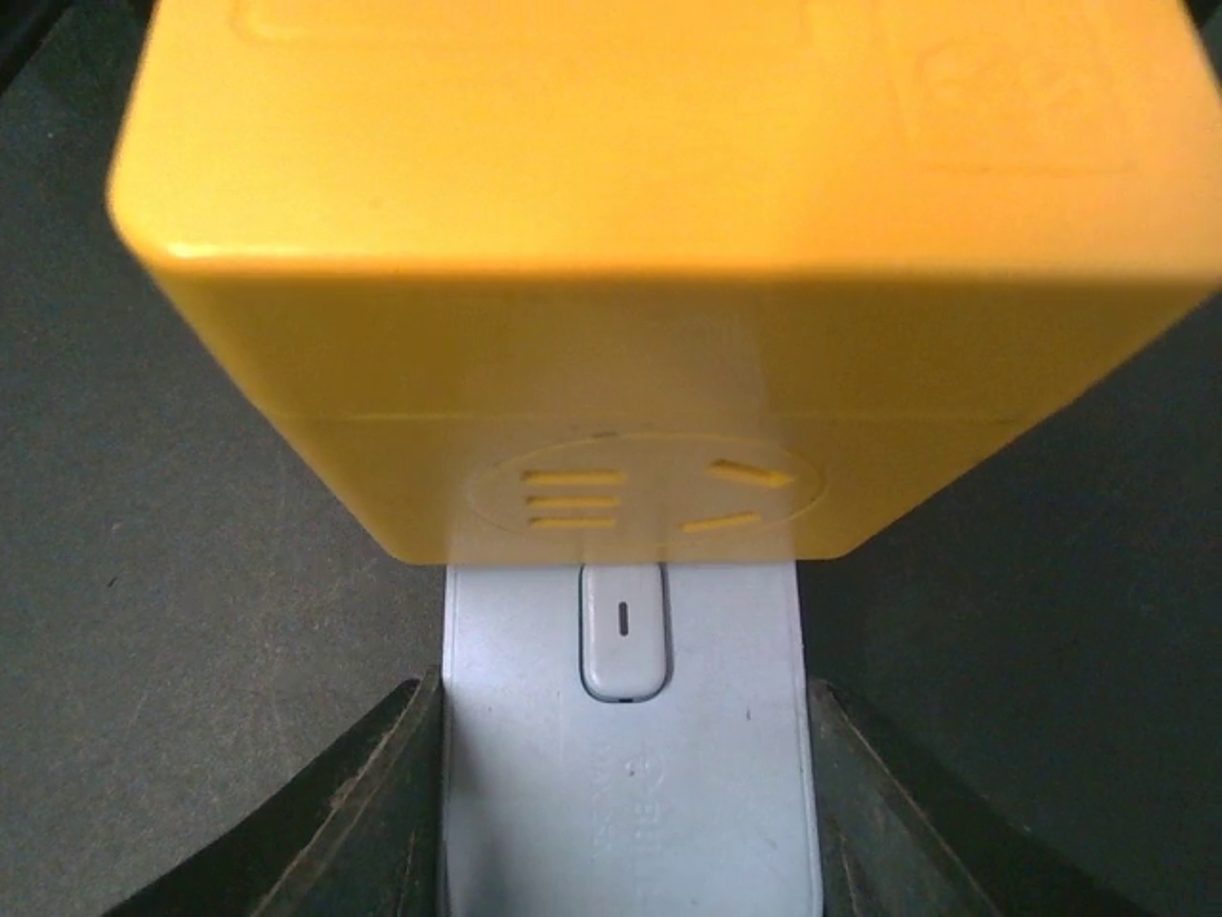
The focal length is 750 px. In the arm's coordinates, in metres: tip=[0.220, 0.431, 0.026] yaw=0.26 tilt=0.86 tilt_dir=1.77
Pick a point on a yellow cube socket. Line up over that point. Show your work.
Yellow cube socket: pixel (625, 281)
Where the gripper would land: (624, 721)
Offset right in the image ≈ -0.004 m
Offset up in the image ≈ 0.015 m
Image right, in the arm's axes = (cos(yaw), sin(yaw)) = (cos(0.26), sin(0.26)) = (0.966, 0.257)
Image up, in the arm's axes = (-sin(yaw), cos(yaw)) = (-0.257, 0.966)
Move = offset right * image right + offset up * image up = -0.004 * (0.966, 0.257) + 0.015 * (-0.257, 0.966) = (-0.008, 0.013) m
Goal = tip + move = (0.220, 0.431) + (-0.008, 0.013) = (0.212, 0.444) m
Length of the move = sqrt((-0.008)^2 + 0.013^2) = 0.015 m
Lined up before moving (within 0.02 m)? 0.015 < 0.02, so yes
